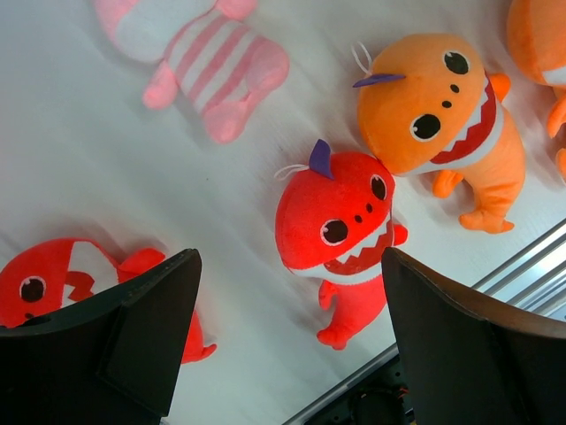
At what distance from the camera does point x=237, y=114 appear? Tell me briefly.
About 30.4 cm.

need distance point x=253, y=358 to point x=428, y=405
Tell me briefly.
Approximately 36.8 cm.

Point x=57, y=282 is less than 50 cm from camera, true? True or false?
true

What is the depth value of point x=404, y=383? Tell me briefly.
I'd say 43.5 cm.

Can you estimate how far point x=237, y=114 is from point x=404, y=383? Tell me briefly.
About 38.2 cm.

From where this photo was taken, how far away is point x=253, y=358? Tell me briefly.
Depth: 43.3 cm.

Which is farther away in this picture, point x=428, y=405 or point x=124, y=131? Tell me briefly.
Point x=124, y=131 is the more distant one.

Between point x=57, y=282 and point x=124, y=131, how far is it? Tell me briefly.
16.1 cm or so.

